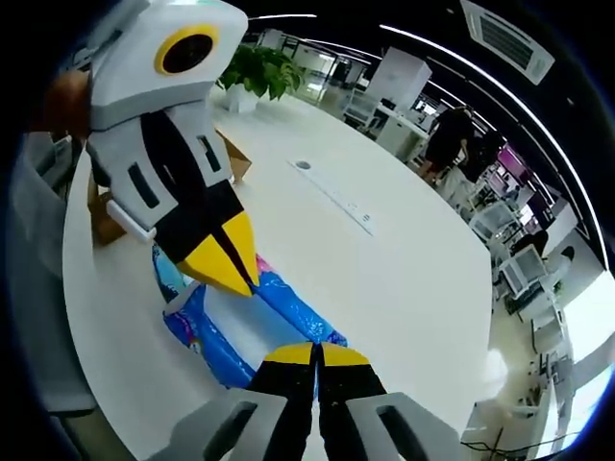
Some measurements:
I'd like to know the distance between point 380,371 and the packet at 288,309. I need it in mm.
about 215 mm
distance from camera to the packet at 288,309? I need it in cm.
about 12.8 cm
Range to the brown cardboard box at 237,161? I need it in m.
about 0.326 m
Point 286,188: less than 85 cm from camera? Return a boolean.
true
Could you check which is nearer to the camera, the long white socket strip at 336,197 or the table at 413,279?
the table
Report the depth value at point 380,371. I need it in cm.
about 24.7 cm
